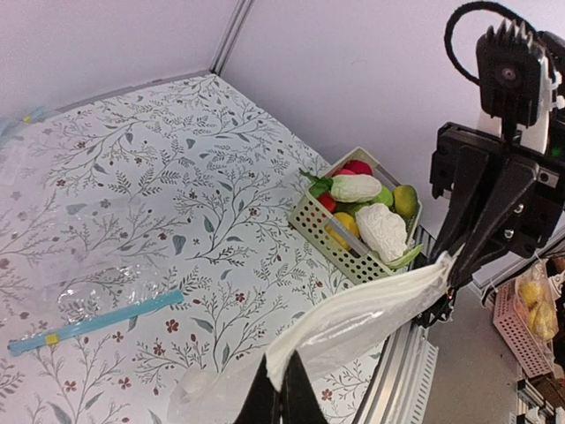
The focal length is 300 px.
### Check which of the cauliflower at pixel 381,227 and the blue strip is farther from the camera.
The cauliflower

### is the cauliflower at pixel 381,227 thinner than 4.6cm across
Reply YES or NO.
NO

